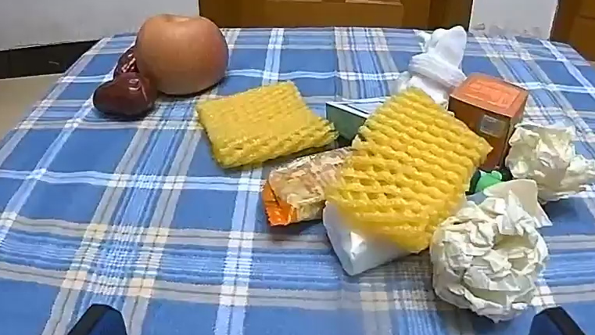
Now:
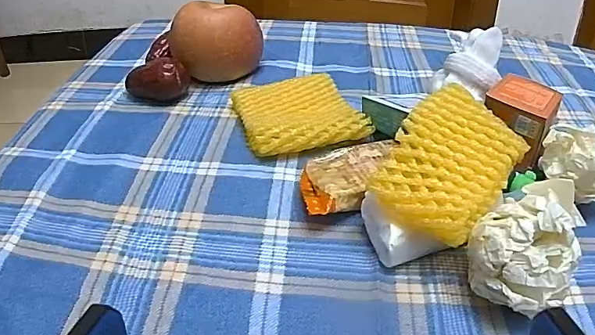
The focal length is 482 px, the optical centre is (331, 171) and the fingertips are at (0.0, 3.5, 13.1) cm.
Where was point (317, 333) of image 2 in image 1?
out of view
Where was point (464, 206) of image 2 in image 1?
[424, 211]
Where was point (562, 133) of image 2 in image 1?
[528, 131]
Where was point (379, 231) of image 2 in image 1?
[341, 239]
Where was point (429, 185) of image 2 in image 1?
[387, 192]
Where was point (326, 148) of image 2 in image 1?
[289, 157]
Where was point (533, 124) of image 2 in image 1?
[499, 123]
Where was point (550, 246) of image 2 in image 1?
[512, 248]
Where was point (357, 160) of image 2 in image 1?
[319, 168]
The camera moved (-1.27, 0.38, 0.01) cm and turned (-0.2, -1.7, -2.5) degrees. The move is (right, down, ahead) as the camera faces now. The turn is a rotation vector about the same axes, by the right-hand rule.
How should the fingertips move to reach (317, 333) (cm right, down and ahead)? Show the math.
In image 1: out of view, so can't triangulate
Depth ≈ 19.7 cm
Right of the camera ≈ -0.6 cm
Down from the camera ≈ 6.9 cm
From the fingertips = (right, down, depth) - fingertips = (-0.6, 6.9, 19.7) - (0.0, 3.5, 13.1) = (-0.6, 3.4, 6.6) cm
Between the fingers? no
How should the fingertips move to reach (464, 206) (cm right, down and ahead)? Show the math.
In image 1: (424, 211)
Lens distortion: too large to triangulate
Depth ≈ 20.7 cm
Right of the camera ≈ 5.9 cm
Down from the camera ≈ 1.5 cm
From the fingertips = (right, down, depth) - fingertips = (5.9, 1.5, 20.7) - (0.0, 3.5, 13.1) = (5.9, -2.0, 7.6) cm
Between the fingers? no
